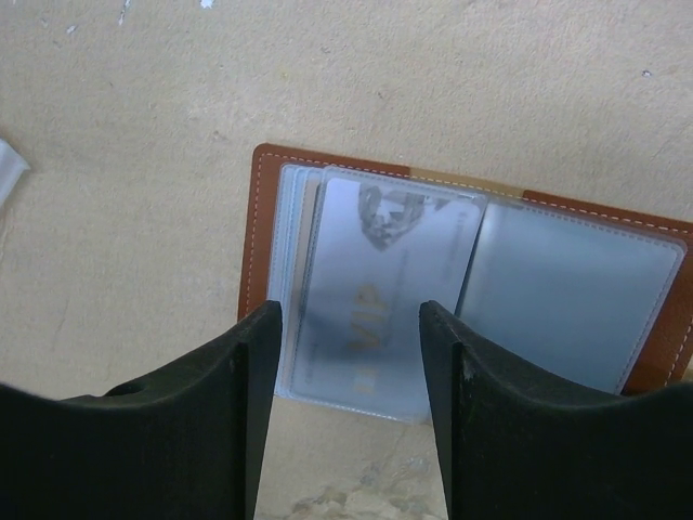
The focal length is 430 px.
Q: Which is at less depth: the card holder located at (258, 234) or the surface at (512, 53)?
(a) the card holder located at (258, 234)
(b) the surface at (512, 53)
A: (b) the surface at (512, 53)
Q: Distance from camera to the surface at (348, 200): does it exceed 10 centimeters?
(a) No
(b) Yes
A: (b) Yes
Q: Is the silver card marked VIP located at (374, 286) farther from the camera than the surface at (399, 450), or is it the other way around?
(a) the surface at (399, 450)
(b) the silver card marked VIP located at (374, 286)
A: (a) the surface at (399, 450)
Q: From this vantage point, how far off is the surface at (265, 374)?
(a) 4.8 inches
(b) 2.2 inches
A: (a) 4.8 inches
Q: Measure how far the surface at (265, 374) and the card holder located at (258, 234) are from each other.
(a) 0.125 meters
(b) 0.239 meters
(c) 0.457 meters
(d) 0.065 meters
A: (d) 0.065 meters
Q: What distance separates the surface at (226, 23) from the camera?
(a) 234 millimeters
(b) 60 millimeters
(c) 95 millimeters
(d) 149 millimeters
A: (d) 149 millimeters
